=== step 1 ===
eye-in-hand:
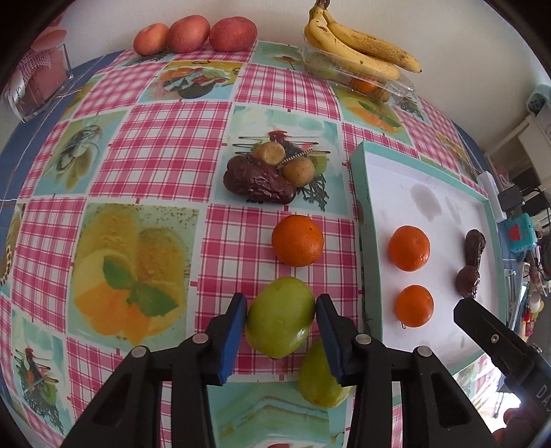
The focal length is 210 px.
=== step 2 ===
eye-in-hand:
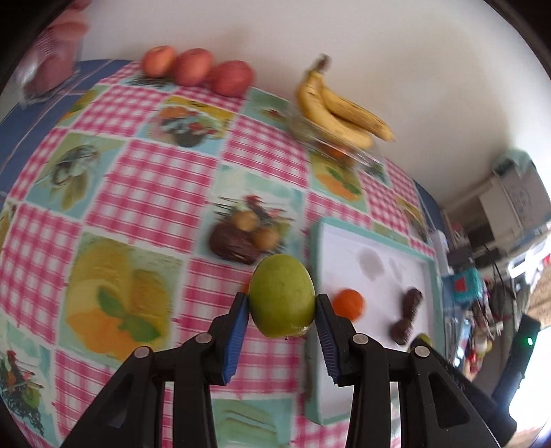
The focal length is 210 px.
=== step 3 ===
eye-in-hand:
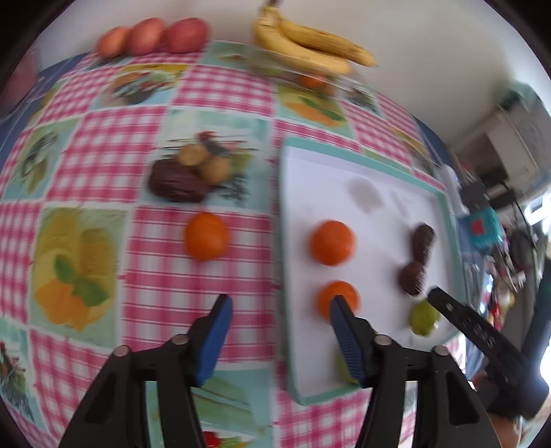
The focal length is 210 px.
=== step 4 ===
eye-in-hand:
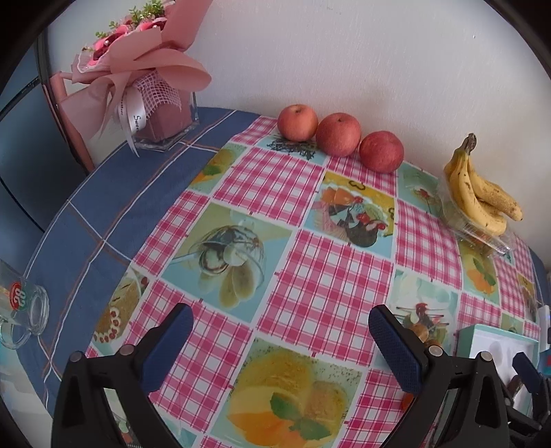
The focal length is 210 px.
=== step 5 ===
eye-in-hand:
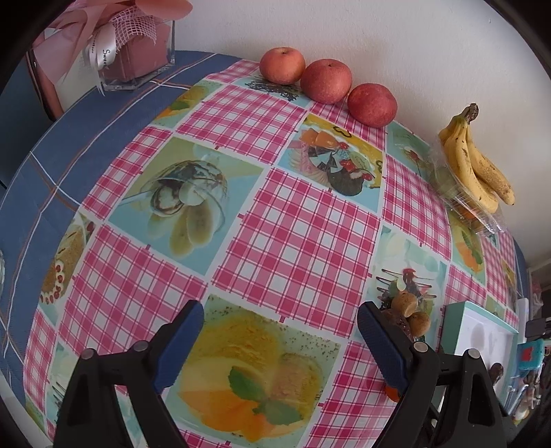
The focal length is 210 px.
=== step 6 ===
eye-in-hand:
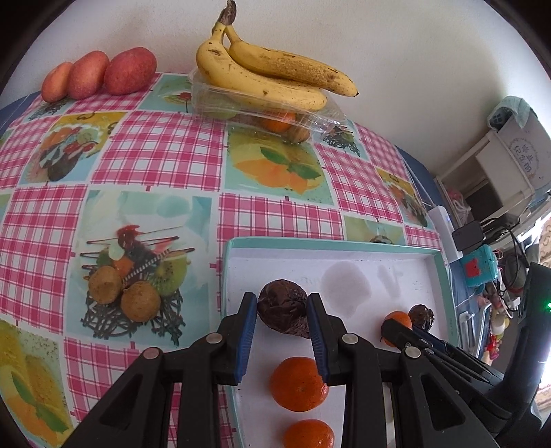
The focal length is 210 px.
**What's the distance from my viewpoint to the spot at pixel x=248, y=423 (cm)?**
10.6 centimetres

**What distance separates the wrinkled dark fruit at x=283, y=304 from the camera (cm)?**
11.9 centimetres

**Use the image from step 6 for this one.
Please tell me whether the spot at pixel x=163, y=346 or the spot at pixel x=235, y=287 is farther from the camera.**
the spot at pixel x=235, y=287

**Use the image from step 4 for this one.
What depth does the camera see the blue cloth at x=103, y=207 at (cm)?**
25.7 centimetres

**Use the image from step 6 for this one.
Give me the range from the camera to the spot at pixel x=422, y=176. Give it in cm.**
42.7 centimetres

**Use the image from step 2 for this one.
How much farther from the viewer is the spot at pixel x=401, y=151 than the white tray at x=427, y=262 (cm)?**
11.8 centimetres

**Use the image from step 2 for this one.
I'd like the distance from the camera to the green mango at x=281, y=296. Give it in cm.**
10.6 centimetres

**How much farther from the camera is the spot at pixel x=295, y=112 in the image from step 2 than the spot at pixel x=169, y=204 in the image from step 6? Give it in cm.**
12.7 centimetres

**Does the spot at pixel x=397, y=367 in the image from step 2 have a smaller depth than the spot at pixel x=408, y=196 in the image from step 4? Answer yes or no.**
yes

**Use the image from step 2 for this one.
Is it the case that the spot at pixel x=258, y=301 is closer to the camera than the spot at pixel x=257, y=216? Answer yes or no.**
yes

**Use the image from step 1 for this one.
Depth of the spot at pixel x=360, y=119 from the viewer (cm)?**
22.0 centimetres

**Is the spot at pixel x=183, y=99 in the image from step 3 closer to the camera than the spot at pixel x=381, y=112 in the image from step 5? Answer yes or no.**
yes

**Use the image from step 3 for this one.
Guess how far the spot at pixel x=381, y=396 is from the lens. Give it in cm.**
4.7 centimetres

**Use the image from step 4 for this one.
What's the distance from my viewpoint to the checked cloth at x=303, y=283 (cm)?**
21.7 centimetres

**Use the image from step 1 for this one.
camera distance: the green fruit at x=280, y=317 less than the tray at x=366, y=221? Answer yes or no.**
yes

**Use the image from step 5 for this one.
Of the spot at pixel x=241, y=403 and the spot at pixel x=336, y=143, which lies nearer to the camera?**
the spot at pixel x=241, y=403

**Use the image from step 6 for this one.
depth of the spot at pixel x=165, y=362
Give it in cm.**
6.4 centimetres

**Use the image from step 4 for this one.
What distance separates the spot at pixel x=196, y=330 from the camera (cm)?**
18.5 centimetres

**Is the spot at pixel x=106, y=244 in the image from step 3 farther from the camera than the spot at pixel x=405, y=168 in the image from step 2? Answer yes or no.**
no

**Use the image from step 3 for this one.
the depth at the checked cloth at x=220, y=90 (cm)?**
20.7 centimetres

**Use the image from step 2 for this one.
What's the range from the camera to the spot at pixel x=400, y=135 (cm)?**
42.5 centimetres

